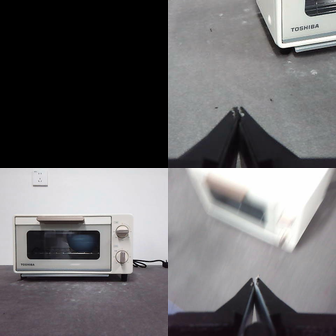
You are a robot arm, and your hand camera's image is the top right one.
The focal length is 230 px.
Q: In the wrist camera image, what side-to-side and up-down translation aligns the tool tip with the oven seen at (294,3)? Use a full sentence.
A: Depth aside, aligning with the oven seen at (294,3) needs a move of 7.8 cm to the right and 4.4 cm up.
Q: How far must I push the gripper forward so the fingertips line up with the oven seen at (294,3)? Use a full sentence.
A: The forward distance from the fingertips along the gripper's axis to the oven seen at (294,3) is 22.3 cm.
